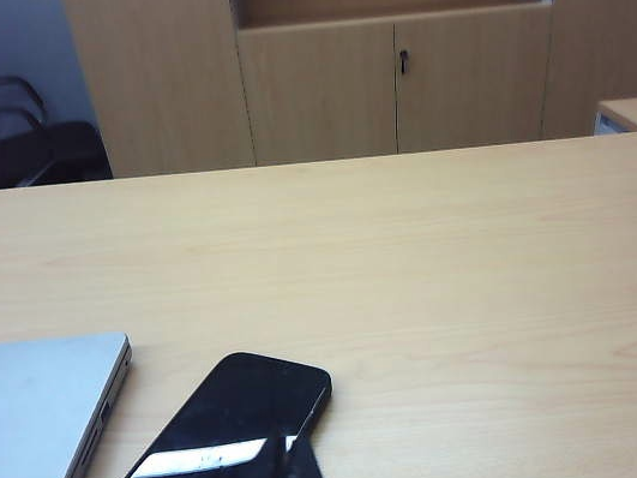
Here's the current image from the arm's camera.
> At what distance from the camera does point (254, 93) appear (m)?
I'd say 1.857 m.
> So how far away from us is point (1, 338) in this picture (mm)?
I'd say 439 mm.
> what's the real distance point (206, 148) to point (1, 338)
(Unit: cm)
Best guess: 156.7 cm.
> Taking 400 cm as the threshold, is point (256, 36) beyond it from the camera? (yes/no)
no
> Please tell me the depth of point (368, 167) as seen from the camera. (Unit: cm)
The camera is 69.0 cm from point (368, 167).
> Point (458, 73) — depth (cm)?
I'd say 183.4 cm.
